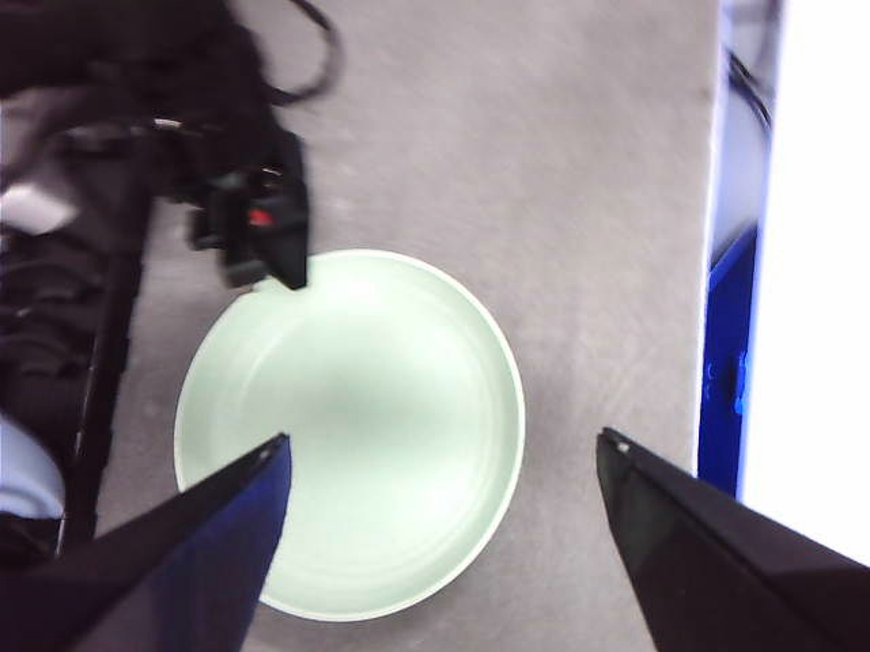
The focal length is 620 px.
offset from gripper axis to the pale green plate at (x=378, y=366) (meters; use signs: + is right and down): -0.039, 0.076
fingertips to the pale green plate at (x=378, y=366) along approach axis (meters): 0.214
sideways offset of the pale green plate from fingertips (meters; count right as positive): -0.039
